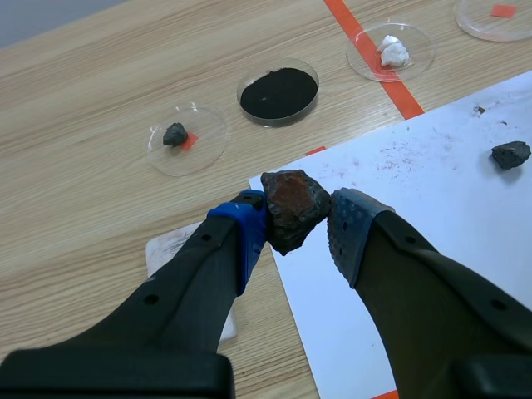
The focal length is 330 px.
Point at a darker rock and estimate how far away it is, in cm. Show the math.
Position in the image: (298, 201)
Endpoints: (293, 171), (301, 244)
Span in pixels = √((301 - 293)² + (244 - 171)²) = 73 px
True span ≈ 3.0 cm
Depth = focal length · true span / span in pixels = 330 · 3.0 / 73 = 13.6 cm
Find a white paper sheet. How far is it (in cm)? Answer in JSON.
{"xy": [426, 165], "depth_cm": 29.1}
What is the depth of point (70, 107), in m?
0.41
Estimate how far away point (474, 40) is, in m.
0.35
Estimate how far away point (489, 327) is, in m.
0.07
